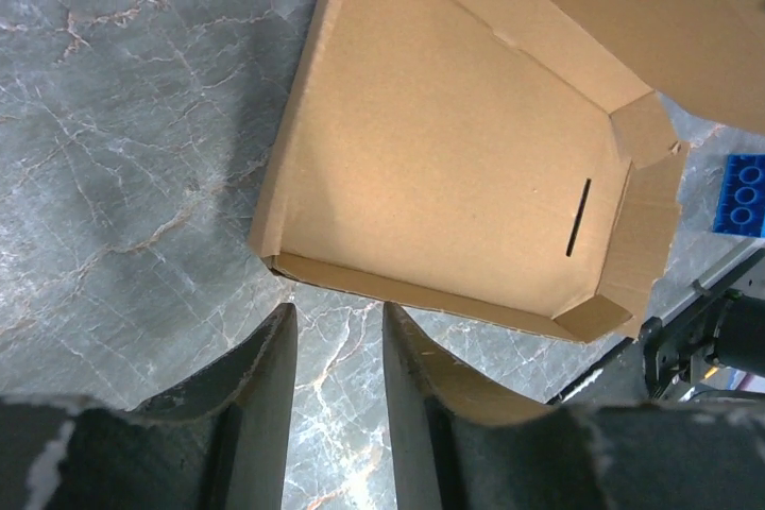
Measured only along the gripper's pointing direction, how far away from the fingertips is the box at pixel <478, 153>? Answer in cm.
10.6 cm

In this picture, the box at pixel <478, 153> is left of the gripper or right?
right

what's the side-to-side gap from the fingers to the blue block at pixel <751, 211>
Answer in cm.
right by 32.3 cm

